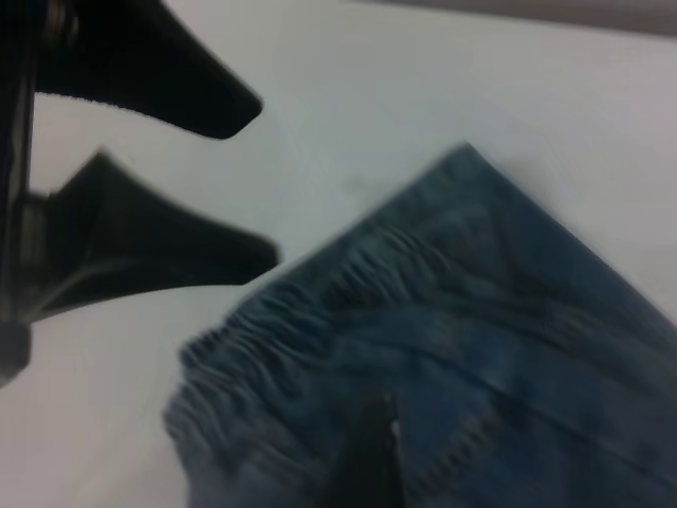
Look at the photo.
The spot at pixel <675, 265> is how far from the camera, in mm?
299mm
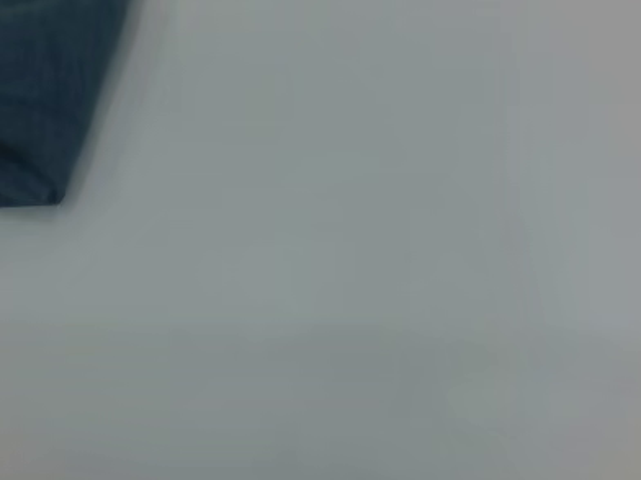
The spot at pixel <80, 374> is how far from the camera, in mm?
465mm
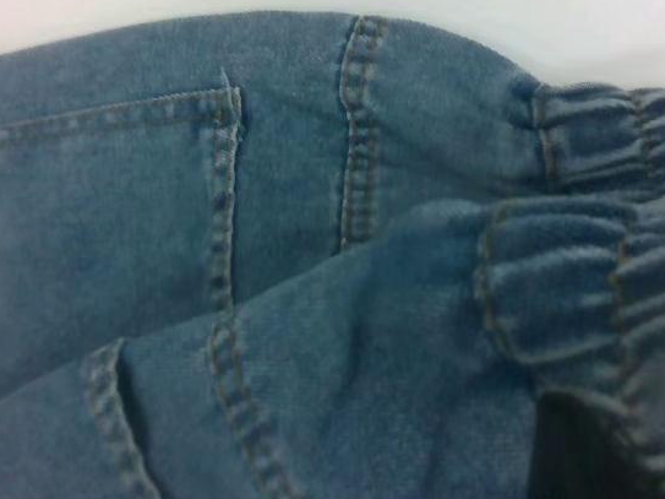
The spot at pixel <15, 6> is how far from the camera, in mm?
342mm
